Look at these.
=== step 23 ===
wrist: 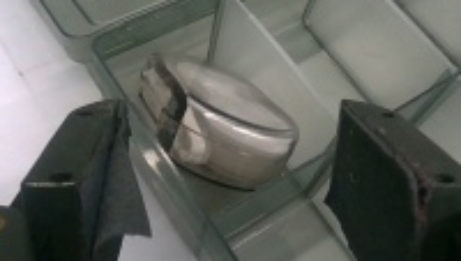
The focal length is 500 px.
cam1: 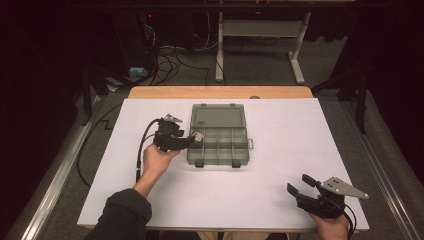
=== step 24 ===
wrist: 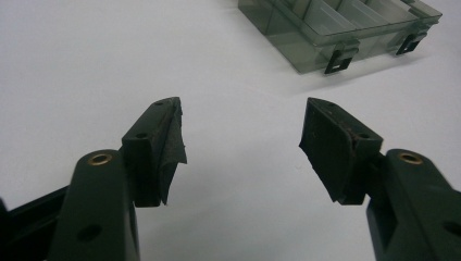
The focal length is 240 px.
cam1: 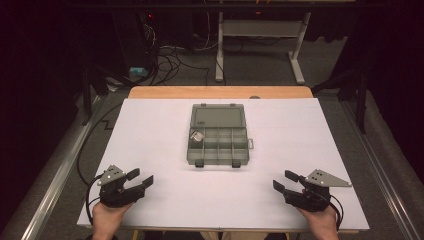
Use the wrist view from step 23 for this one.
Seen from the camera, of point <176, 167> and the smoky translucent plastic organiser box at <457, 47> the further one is the smoky translucent plastic organiser box at <457, 47>.
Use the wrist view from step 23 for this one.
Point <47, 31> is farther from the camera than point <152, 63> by 4.9 cm.
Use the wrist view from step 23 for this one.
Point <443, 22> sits 21.9 cm from the camera.
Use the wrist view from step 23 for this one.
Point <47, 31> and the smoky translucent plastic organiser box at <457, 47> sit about 16.8 cm from each other.
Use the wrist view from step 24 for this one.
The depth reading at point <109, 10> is 22.9 cm.
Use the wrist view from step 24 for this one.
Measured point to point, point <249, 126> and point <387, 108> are 14.1 cm apart.
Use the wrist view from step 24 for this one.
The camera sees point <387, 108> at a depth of 22.0 cm.
